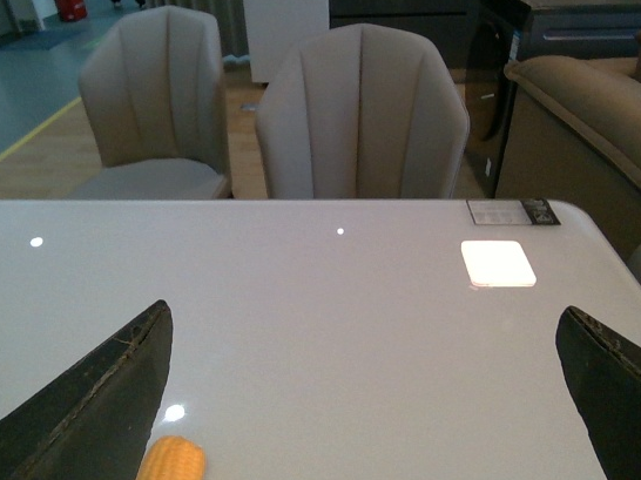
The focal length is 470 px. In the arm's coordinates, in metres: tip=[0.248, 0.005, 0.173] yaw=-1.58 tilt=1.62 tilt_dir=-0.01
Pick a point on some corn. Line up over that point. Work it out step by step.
Corn: at (173, 465)
Going straight down, the gripper lands: below the picture
Offset right in the picture ≈ -0.148 m
Offset up in the picture ≈ 0.173 m
Picture right, in the arm's axes = (cos(yaw), sin(yaw)) = (cos(-1.58), sin(-1.58)) = (-0.009, -1.000)
Picture up, in the arm's axes = (-sin(yaw), cos(yaw)) = (1.000, -0.009)
Move = offset right · picture right + offset up · picture up = -0.148 · (-0.009, -1.000) + 0.173 · (1.000, -0.009) = (0.174, 0.146) m
New position = tip + move = (0.248, 0.005) + (0.174, 0.146) = (0.422, 0.151) m
Distance to move = √(0.174² + 0.146²) = 0.227 m
Lined up already (within 0.02 m)? 0.227 ≥ 0.02, so no
